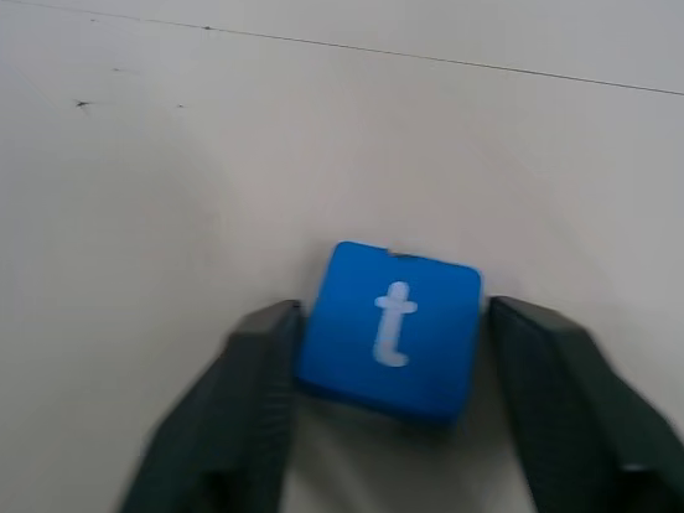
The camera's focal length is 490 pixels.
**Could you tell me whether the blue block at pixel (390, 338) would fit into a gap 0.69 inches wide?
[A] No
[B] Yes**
A

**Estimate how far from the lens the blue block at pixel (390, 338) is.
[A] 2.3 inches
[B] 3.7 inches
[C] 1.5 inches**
B

